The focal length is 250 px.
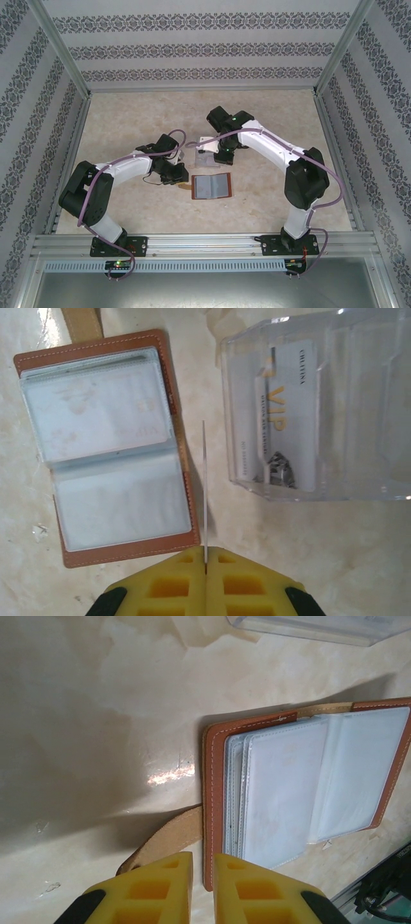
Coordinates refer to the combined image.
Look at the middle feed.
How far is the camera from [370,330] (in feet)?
0.570

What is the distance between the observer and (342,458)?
0.196m

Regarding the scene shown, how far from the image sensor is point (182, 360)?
17.5 centimetres

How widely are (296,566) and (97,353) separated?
228mm

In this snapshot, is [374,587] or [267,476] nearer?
[267,476]

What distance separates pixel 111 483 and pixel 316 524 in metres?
0.167

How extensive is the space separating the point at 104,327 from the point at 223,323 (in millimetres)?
80

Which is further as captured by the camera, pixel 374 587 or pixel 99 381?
pixel 374 587

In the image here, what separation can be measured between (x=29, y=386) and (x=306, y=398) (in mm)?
176

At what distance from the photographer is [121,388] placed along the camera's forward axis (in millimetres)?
169

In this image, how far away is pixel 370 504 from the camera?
20.7 centimetres

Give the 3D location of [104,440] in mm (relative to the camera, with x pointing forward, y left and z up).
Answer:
(176, 70, 16)

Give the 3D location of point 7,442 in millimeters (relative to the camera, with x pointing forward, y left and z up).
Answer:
(185, 147, 17)

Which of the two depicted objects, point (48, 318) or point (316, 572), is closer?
point (48, 318)

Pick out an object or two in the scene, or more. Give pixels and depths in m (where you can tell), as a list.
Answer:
- thin pale credit card (204, 480): 0.196 m
- white VIP card (283, 417): 0.152 m
- clear plastic tray (378, 404)
- faint pale card (96, 410): 0.171 m

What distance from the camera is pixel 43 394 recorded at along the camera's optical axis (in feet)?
0.549

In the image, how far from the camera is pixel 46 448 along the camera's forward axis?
0.174m

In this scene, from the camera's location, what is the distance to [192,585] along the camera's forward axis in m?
0.065
